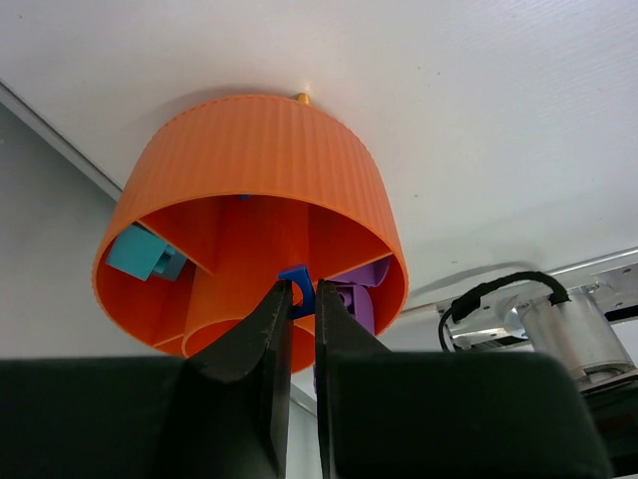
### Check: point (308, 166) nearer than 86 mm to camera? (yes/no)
no

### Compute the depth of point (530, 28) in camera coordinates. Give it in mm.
192 mm, roughly.

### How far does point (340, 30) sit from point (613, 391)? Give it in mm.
The distance is about 300 mm.

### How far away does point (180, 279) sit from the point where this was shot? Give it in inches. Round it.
I'd estimate 9 in.

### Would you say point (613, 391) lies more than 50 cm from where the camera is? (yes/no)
no

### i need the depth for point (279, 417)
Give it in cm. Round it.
It's roughly 9 cm from the lens.

